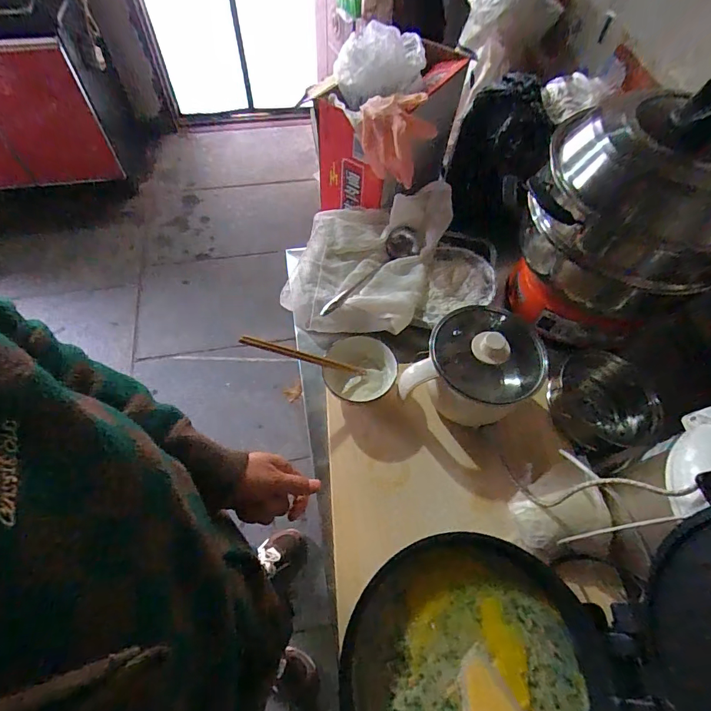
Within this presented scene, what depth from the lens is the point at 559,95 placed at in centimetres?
84.3

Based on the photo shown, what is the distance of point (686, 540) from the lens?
1.334 ft

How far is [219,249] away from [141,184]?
44.6 centimetres

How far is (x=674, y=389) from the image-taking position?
2.770 feet

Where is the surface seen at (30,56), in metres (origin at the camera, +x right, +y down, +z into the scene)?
(-1.136, -1.047, 1.445)

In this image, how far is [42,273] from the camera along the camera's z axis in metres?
1.700

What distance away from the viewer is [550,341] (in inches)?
29.87

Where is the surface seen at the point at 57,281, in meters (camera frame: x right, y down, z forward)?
(-1.236, -0.307, 1.715)

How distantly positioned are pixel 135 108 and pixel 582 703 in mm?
2587

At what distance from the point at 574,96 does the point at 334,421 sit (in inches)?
31.17

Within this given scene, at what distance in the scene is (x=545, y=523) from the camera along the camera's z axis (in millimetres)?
559

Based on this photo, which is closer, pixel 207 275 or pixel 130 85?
pixel 207 275

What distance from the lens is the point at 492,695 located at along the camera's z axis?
464 mm

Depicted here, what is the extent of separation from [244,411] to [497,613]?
1.167 metres

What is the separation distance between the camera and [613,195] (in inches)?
23.59

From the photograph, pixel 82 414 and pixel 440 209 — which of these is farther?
pixel 440 209

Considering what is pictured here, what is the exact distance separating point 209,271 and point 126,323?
1.293 feet

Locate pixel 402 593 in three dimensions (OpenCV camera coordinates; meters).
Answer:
(0.058, 0.296, 0.514)

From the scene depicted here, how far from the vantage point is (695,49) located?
0.753 m

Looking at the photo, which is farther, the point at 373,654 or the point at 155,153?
the point at 155,153

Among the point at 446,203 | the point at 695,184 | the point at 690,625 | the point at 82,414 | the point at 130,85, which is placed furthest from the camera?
the point at 130,85

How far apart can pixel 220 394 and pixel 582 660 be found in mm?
1324

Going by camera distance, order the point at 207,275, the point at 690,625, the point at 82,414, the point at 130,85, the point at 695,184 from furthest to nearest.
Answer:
the point at 130,85 → the point at 207,275 → the point at 695,184 → the point at 690,625 → the point at 82,414
